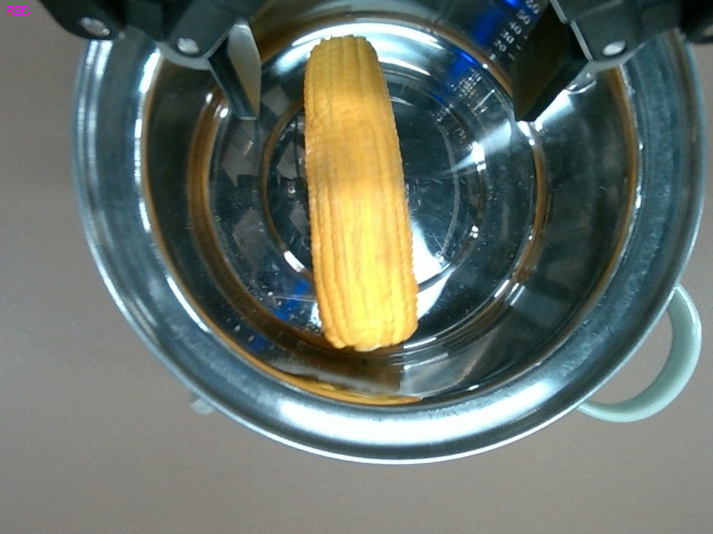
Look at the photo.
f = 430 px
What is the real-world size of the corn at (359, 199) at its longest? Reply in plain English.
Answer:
The actual length of the corn at (359, 199) is close to 14.7 cm.
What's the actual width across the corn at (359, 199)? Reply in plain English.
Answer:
The width across the corn at (359, 199) works out to 4.3 cm.
